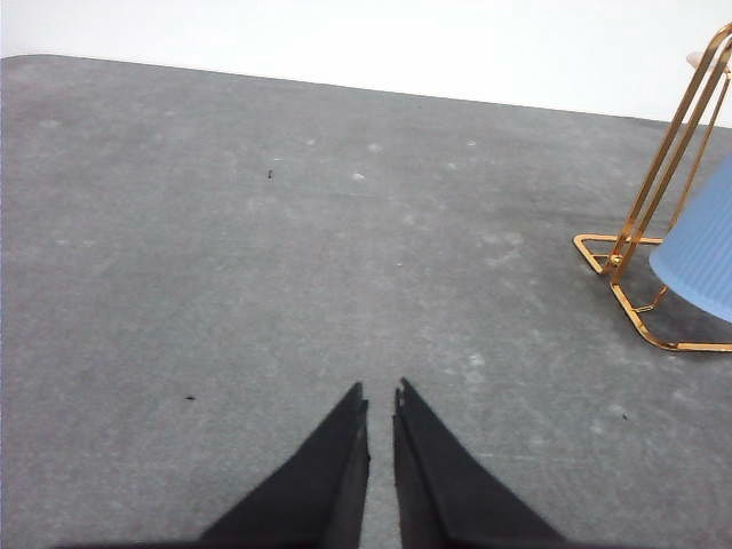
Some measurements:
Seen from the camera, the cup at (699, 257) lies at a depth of 28cm.
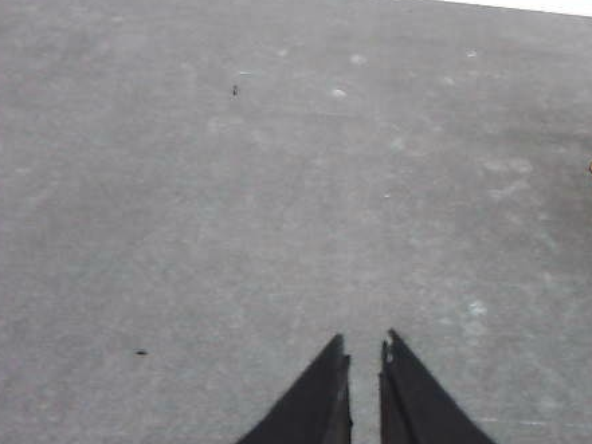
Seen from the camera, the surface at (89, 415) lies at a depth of 24cm.
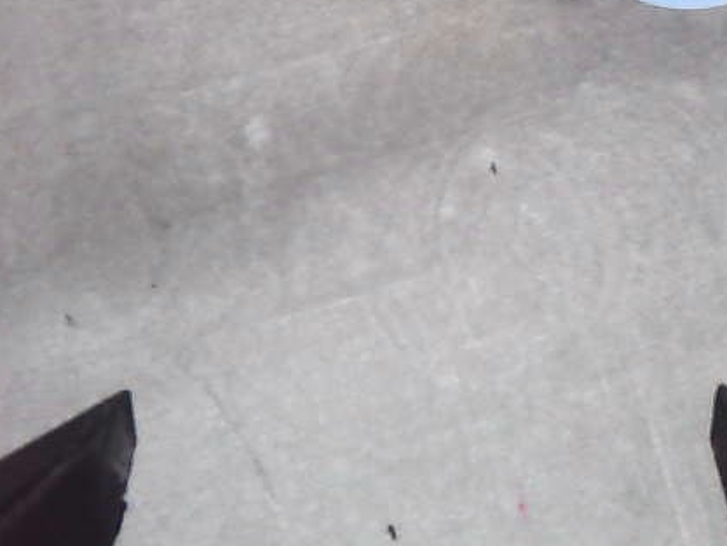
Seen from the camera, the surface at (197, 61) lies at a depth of 27cm.
